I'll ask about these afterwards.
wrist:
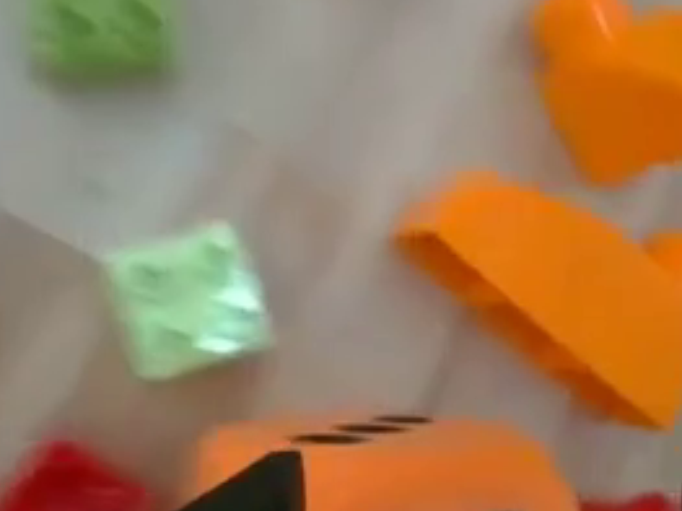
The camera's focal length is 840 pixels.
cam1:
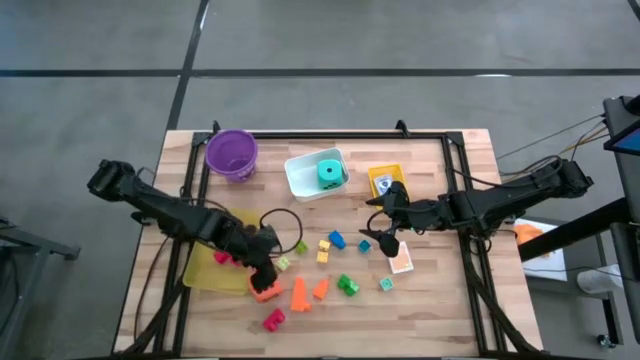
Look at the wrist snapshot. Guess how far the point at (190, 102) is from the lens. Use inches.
Approximately 9.2 inches.
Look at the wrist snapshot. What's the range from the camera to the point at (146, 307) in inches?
Approximately 8.2 inches.
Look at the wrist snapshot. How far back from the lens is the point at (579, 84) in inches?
Approximately 9.6 inches.
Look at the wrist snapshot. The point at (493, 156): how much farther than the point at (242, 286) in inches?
Approximately 1.7 inches.
